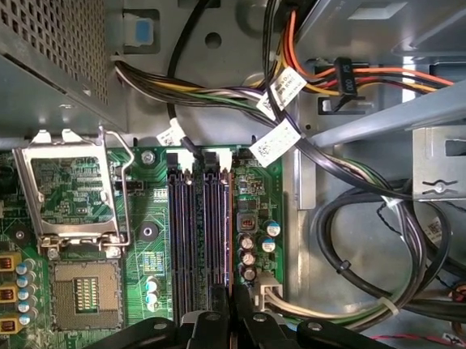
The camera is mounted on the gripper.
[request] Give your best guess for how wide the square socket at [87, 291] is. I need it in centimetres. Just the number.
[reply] 4.1
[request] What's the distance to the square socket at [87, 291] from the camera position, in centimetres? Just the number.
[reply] 18.9
